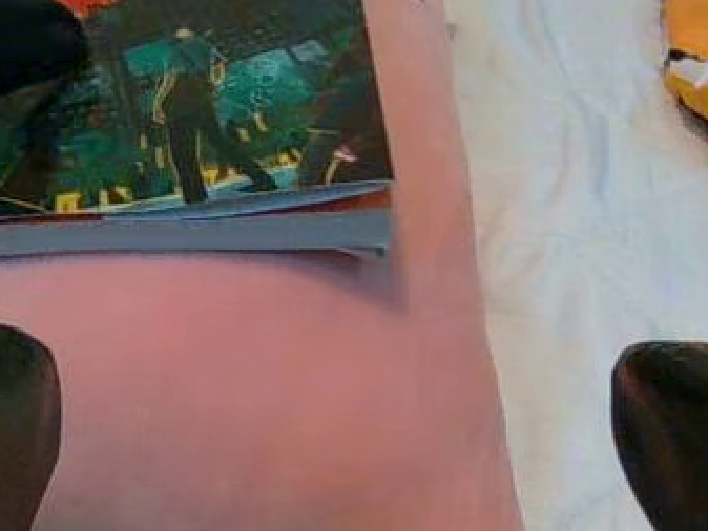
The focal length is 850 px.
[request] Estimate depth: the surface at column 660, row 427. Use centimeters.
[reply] Approximately 9.6 centimeters.
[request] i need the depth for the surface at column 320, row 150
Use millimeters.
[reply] Approximately 212 millimeters.
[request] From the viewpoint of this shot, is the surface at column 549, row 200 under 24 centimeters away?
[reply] No.
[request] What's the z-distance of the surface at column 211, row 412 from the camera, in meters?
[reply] Approximately 0.193 meters.
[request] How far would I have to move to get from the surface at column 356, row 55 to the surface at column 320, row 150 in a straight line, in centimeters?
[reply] Approximately 3.9 centimeters.
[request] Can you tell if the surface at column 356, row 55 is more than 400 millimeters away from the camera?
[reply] No.
